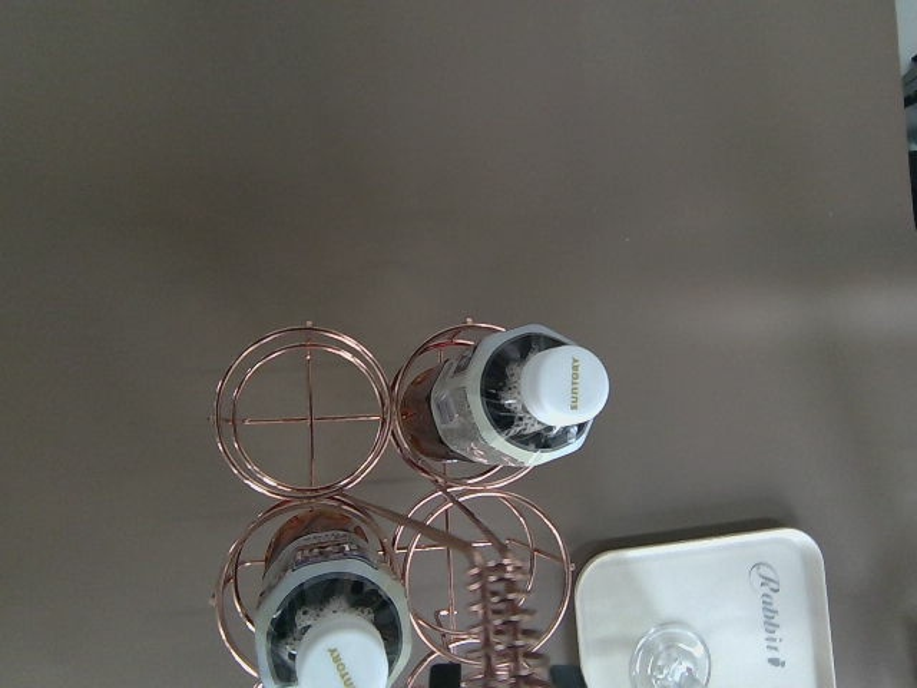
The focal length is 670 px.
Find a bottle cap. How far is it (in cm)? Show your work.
Location: (565, 379)
Edges: (520, 386), (608, 386)
Size in the image = 608 − 520 = 88 px
True size ≈ 3.7 cm
Depth = focal length × true size ÷ size in the image = 670 × 3.7 ÷ 88 = 28.2 cm
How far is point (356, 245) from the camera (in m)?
0.511
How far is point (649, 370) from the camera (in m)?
0.545
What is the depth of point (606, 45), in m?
0.550
